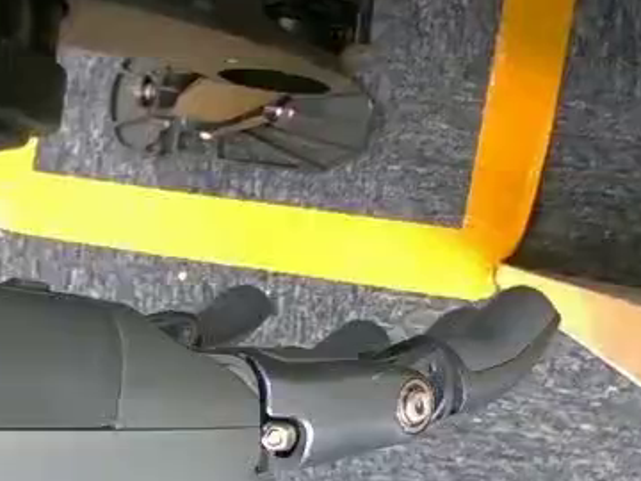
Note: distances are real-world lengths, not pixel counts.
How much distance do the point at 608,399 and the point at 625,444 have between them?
4.1 centimetres

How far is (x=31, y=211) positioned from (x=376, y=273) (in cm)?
33.8

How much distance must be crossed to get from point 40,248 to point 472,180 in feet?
1.356

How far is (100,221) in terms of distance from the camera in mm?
737

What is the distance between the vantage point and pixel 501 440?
26.62 inches

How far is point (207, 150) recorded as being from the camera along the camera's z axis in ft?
2.374

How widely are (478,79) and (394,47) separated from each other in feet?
0.266

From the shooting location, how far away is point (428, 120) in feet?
2.264

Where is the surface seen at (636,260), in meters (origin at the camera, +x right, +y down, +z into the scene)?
(0.275, 0.018, 0.660)

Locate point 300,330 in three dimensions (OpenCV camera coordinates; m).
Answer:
(-0.018, 0.082, 0.706)

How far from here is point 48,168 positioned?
0.747 meters

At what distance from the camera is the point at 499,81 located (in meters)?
0.681

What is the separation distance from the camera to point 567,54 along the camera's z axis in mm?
672

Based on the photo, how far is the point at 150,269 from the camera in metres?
0.729

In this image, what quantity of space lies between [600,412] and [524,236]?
6.58 inches

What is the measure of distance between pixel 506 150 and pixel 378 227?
13.3 cm

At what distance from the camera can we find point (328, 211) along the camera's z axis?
2.308 feet

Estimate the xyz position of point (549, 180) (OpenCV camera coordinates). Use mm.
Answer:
(202, -53, 673)
